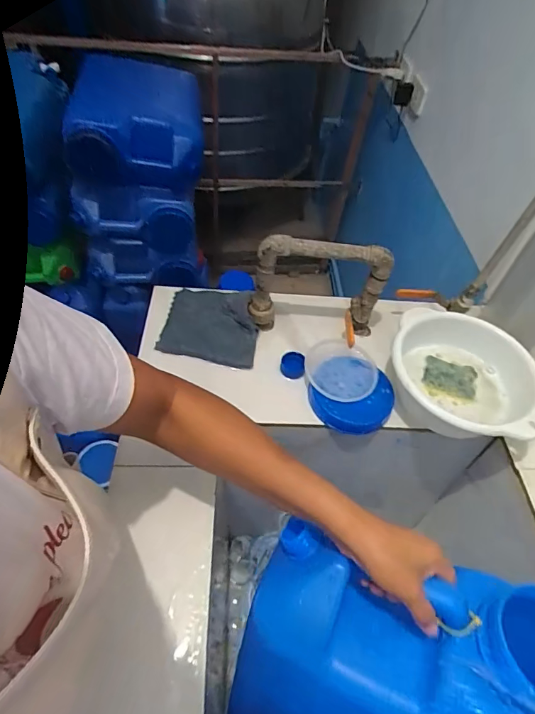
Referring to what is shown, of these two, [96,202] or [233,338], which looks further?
[96,202]

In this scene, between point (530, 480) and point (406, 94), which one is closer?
point (530, 480)

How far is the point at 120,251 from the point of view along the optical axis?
124.5 cm

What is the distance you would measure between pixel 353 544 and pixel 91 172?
3.513ft

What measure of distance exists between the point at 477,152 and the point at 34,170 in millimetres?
1304

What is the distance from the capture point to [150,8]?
4.959 ft

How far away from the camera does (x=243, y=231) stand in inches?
76.54

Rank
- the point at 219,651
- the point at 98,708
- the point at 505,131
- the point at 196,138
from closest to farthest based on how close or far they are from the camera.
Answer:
1. the point at 98,708
2. the point at 219,651
3. the point at 196,138
4. the point at 505,131

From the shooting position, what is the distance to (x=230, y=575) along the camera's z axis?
0.813 meters

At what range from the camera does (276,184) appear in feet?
5.653

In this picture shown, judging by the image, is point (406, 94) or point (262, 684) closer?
point (262, 684)

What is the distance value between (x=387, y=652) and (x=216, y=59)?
164.2 cm

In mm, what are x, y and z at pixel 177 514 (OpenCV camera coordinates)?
(-108, 190, 503)

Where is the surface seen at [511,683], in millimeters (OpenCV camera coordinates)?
(198, 265, 339)

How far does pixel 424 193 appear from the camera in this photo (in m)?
1.245

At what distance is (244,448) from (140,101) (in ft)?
3.190

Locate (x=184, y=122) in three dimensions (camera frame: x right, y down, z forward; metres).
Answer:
(-0.206, -0.586, 1.044)

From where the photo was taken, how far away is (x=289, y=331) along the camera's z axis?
71.0 cm

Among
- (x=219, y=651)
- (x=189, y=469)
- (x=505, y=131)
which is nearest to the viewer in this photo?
(x=189, y=469)

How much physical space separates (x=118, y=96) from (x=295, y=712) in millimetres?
1220

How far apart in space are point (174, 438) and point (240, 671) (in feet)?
0.825

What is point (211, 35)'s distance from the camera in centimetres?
147.4

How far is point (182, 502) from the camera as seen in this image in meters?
0.513
